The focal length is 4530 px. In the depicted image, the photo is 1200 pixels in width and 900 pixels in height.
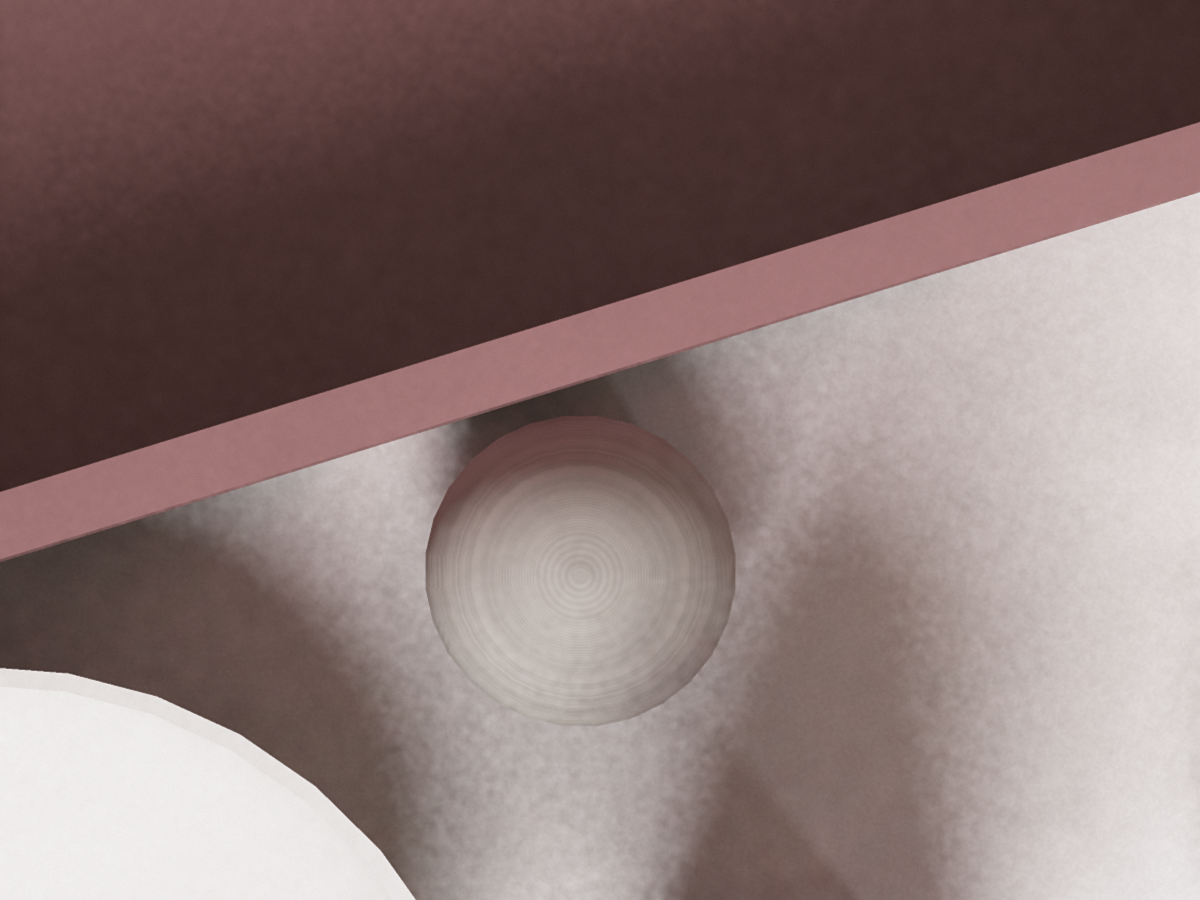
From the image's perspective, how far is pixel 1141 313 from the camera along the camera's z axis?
79.9 centimetres

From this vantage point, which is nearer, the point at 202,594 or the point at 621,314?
the point at 621,314

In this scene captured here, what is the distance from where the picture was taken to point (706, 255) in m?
0.795

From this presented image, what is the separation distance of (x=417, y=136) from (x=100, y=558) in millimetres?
93

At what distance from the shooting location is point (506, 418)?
79.9cm

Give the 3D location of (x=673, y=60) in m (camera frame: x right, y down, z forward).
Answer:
(0.013, -0.068, 0.795)

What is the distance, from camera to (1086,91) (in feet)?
2.609

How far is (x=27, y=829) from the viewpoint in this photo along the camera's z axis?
0.788 meters

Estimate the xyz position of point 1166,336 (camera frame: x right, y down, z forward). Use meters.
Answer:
(0.100, -0.020, 0.799)

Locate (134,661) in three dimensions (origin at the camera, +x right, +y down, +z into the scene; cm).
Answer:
(-8.2, 3.7, 79.9)

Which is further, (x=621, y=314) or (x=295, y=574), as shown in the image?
(x=295, y=574)

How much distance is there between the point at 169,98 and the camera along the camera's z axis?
795 mm

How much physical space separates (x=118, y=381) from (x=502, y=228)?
7.3cm

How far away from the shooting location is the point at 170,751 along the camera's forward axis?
763 millimetres

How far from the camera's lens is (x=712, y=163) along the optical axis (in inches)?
31.31

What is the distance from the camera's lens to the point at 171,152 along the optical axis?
79.5 cm

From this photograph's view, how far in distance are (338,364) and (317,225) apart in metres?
0.025

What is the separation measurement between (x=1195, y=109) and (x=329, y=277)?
0.155m

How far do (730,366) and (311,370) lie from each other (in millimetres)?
74

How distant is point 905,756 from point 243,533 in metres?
0.123
